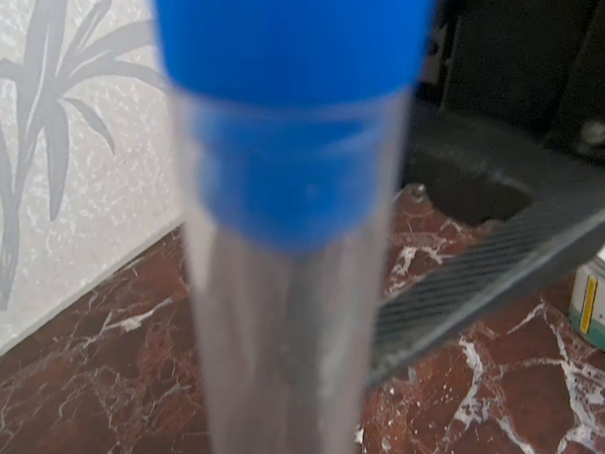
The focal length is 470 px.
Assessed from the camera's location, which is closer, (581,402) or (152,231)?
(581,402)

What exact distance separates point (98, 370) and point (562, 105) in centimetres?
51.4

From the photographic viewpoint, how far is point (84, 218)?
627 mm

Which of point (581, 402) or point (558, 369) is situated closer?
point (581, 402)

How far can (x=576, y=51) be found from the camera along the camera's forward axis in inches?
3.76

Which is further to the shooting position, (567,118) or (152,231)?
(152,231)

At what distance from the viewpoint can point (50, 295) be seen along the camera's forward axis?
613mm

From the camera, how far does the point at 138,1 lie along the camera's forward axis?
61.9cm

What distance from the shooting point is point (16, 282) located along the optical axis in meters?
0.57

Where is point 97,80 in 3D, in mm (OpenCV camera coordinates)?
(-273, -182, 599)

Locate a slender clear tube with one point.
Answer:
(283, 364)

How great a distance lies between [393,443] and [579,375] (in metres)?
0.18

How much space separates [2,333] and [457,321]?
0.64 metres

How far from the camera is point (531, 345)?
46.1cm

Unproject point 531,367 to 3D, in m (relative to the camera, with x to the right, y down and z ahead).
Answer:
(0.208, 0.119, 0.443)

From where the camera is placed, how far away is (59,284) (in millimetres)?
619

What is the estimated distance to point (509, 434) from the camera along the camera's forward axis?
1.302 ft
